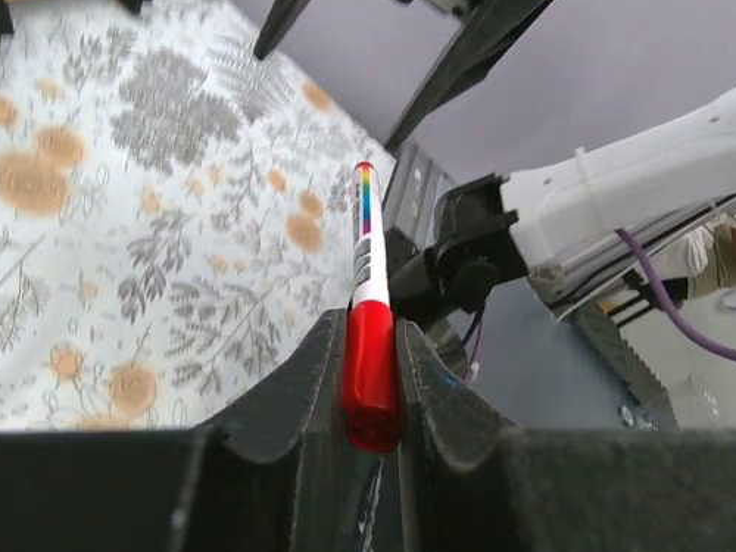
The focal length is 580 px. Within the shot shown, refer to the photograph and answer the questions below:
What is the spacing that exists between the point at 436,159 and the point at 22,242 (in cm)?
54.7

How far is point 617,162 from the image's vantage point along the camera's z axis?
1.354 feet

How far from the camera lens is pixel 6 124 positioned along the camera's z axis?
0.360m

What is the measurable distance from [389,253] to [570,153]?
31.0 cm

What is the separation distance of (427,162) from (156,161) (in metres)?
0.415

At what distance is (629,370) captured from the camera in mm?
851

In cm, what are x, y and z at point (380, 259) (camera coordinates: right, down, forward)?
(0.4, -0.5, 17.1)

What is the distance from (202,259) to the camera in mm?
415

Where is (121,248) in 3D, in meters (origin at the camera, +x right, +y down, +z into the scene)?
(-0.159, -0.018, 0.373)

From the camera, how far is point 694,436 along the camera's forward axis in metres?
0.034

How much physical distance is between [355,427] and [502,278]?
0.366 metres

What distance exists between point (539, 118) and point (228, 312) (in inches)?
18.97

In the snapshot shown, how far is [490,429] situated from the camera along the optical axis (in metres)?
0.079

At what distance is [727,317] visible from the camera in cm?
226.0

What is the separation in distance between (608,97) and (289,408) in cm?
69.3

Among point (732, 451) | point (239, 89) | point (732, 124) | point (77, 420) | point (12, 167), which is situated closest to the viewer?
point (732, 451)

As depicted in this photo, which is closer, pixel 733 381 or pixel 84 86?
pixel 84 86

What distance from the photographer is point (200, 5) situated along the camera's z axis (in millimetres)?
585

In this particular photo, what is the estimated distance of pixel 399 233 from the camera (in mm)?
615

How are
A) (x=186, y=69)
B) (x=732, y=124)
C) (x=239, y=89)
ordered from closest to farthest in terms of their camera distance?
(x=732, y=124), (x=186, y=69), (x=239, y=89)

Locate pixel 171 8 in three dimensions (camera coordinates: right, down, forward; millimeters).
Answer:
(-188, -257, 546)

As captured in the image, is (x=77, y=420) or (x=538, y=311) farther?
(x=538, y=311)

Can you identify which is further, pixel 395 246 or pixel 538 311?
pixel 538 311
